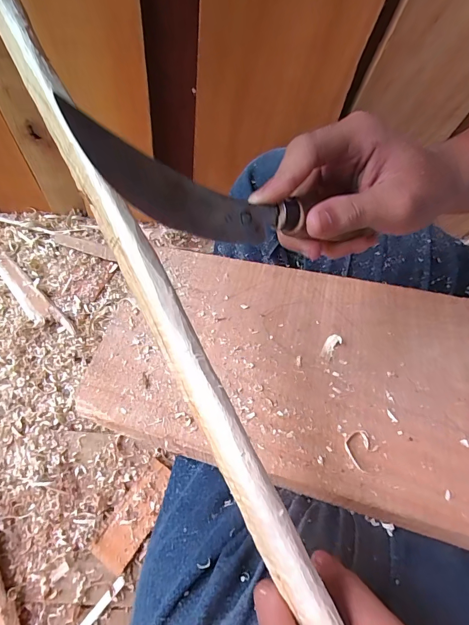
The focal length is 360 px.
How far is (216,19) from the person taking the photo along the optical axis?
1.075 feet

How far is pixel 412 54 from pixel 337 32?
0.276ft

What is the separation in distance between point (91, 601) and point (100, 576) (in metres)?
0.022

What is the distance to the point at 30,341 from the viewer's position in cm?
47.9

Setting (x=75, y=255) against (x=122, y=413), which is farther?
(x=75, y=255)

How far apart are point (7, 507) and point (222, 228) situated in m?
0.445

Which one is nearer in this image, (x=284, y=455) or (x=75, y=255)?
(x=284, y=455)

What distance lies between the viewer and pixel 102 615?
38.3 centimetres

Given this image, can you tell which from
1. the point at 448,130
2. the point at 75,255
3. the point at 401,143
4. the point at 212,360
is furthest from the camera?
the point at 75,255

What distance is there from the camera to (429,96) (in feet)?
1.335

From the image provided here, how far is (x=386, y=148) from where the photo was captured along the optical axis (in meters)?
0.197

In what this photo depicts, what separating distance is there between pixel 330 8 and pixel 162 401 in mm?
375

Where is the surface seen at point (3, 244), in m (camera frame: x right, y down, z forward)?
(-0.369, -0.110, 0.525)

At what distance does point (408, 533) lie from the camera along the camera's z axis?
0.873 ft

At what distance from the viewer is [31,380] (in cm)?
46.0

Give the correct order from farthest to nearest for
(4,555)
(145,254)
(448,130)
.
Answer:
(448,130)
(4,555)
(145,254)

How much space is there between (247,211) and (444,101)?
1.233 ft

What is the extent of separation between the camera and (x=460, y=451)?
0.884ft

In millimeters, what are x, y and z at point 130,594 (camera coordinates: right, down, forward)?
(-118, 310, 393)

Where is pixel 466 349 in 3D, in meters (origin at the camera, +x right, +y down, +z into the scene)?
(0.190, 0.029, 0.318)

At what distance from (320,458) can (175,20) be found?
44.6 cm

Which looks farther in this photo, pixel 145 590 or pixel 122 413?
pixel 122 413

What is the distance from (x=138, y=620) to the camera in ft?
0.722
